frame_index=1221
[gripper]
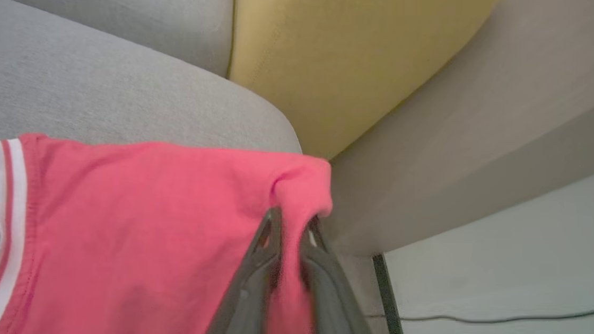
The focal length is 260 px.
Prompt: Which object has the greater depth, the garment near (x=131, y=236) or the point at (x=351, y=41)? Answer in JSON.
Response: {"value": "point at (x=351, y=41)"}

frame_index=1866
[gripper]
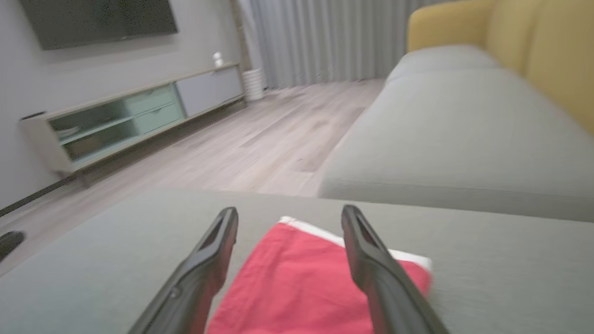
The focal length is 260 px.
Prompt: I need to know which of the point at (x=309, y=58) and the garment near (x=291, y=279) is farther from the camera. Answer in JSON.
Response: {"value": "point at (x=309, y=58)"}

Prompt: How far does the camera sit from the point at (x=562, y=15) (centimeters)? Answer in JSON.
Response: {"value_cm": 87.5}

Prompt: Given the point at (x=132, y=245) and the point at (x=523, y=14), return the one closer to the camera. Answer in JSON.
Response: {"value": "point at (x=132, y=245)"}

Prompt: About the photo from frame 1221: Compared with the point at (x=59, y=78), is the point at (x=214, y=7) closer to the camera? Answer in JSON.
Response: {"value": false}

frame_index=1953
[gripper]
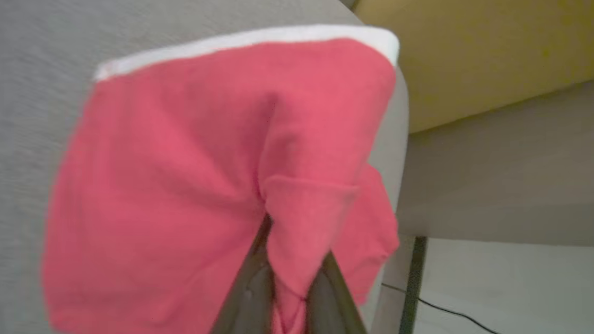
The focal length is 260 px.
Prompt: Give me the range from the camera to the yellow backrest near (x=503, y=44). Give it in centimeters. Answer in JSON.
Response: {"value_cm": 37.1}

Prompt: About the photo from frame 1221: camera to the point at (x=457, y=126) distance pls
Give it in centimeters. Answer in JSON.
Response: {"value_cm": 43.1}

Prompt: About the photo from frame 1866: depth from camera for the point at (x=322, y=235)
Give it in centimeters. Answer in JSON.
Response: {"value_cm": 26.7}

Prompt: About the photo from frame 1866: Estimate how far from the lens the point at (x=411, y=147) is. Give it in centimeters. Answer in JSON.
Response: {"value_cm": 59.5}

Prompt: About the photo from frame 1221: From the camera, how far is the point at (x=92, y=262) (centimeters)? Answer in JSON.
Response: {"value_cm": 14.1}

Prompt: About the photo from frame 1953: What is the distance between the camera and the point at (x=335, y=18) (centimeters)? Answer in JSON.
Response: {"value_cm": 34.5}

